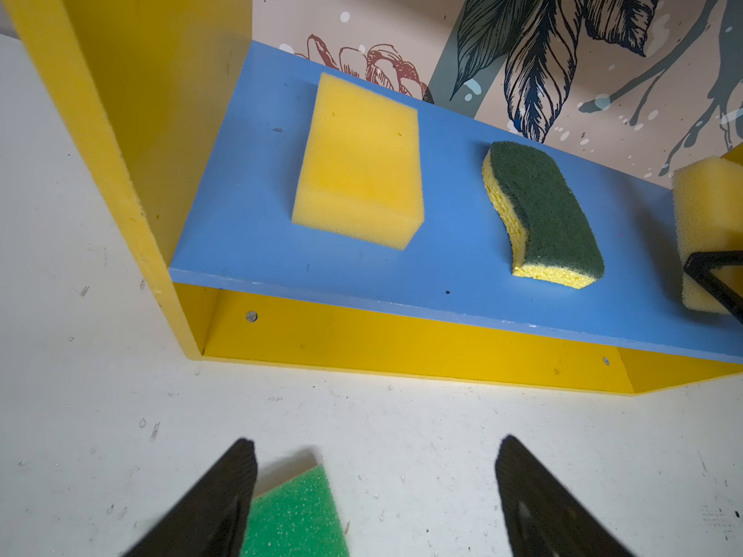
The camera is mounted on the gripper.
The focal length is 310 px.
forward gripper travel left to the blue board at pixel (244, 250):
9.1 centimeters
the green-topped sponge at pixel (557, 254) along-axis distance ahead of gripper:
13.0 centimeters
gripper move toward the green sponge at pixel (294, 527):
Left by 5.4 centimeters, down by 15.7 centimeters, forward by 5.9 centimeters
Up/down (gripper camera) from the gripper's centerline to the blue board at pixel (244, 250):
Up
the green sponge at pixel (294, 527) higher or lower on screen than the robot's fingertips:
Lower
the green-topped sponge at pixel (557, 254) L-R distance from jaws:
Right by 12.5 centimeters
